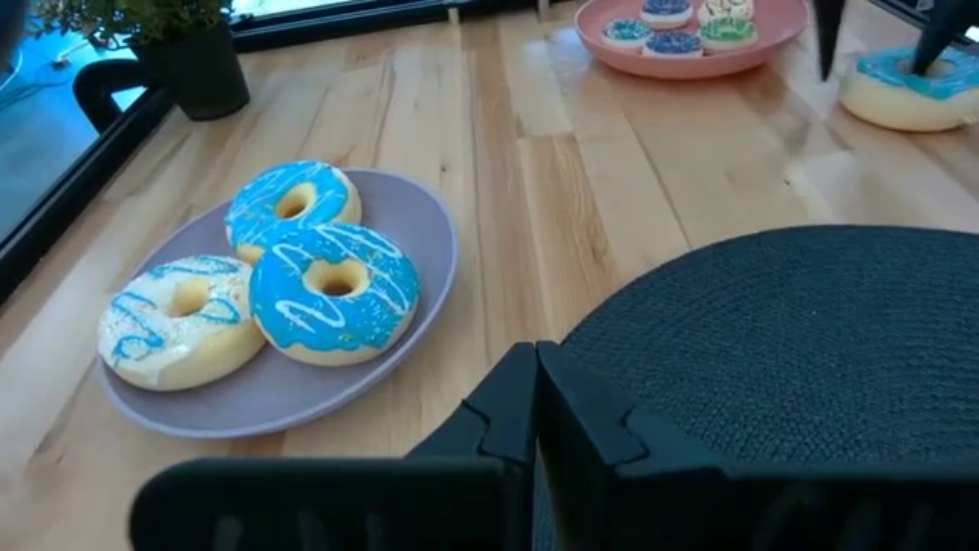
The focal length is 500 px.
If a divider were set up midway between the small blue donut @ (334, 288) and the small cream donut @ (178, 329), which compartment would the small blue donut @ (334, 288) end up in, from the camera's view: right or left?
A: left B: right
B
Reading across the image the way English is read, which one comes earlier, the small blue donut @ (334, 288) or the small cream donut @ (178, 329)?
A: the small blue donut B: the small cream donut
B
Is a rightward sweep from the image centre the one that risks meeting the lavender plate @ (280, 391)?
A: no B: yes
A
